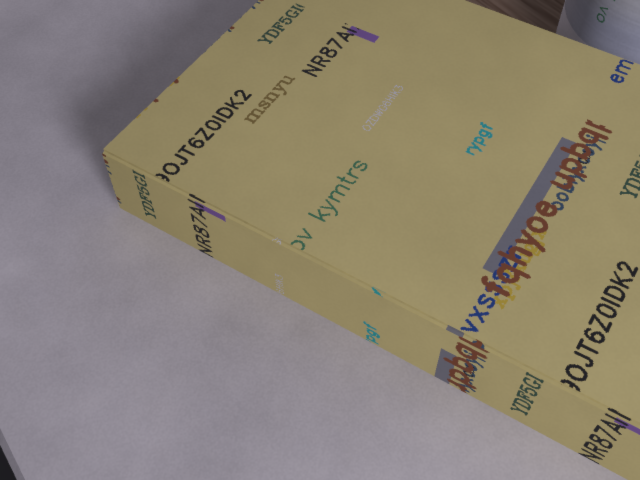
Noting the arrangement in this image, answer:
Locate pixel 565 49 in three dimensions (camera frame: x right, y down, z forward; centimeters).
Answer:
(8.0, -6.2, 26.5)

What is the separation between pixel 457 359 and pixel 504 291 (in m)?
0.022

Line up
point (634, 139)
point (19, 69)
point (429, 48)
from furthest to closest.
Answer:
point (19, 69)
point (429, 48)
point (634, 139)

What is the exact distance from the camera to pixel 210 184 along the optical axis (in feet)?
0.762

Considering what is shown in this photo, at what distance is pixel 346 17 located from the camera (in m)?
0.276

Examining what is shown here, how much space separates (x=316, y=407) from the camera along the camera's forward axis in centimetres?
22.1

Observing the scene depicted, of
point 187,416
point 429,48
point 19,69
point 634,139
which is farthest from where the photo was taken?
point 19,69

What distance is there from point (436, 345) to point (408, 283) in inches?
0.71

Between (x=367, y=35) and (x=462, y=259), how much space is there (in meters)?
0.093

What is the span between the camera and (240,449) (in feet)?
0.704

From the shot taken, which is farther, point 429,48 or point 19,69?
point 19,69

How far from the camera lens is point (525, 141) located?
0.242 m

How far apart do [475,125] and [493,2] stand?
0.100m

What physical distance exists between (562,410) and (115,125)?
0.176 metres

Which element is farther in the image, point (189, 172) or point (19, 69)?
point (19, 69)

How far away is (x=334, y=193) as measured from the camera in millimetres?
230

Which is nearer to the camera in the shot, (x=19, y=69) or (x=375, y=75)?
(x=375, y=75)

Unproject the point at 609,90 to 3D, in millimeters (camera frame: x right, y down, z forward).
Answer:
(91, -47, 254)

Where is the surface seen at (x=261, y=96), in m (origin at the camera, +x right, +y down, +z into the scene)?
(-0.018, -0.045, 0.253)

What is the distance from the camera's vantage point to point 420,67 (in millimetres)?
261

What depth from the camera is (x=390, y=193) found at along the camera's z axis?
23.0cm

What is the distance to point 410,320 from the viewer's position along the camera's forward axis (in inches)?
8.33

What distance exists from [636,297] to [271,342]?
3.93 inches
